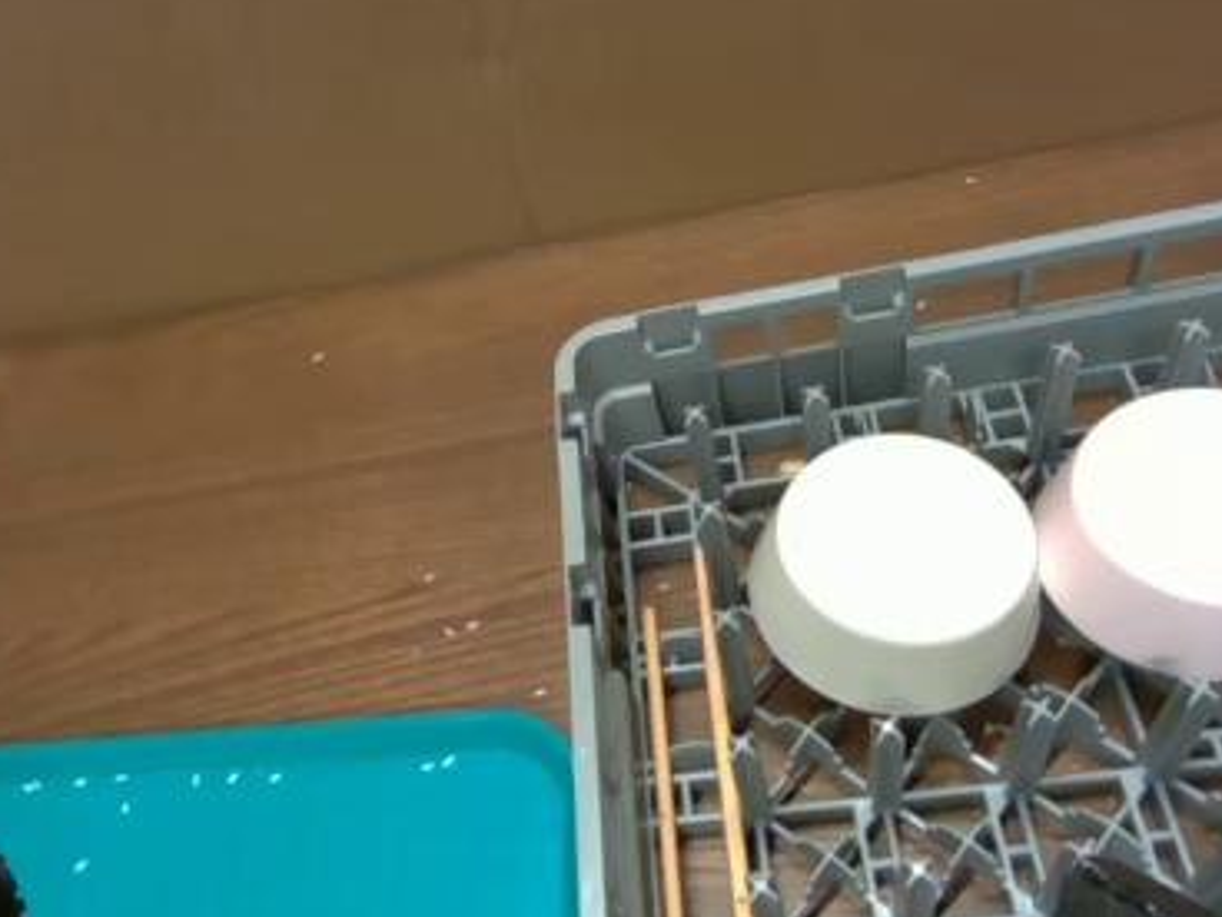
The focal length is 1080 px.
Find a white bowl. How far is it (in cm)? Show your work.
Location: (891, 573)
Edge pixels: (748, 574), (1034, 574)
Size in the image = 1034 - 748 = 286 px
Physical size: about 10.8 cm
Depth = focal length * physical size / size in the image = 1080 * 10.8 / 286 = 40.8 cm
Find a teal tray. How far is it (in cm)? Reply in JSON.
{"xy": [300, 882], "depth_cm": 50.4}
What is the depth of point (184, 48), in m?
0.604
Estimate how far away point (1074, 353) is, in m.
0.477
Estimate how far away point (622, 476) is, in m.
0.567
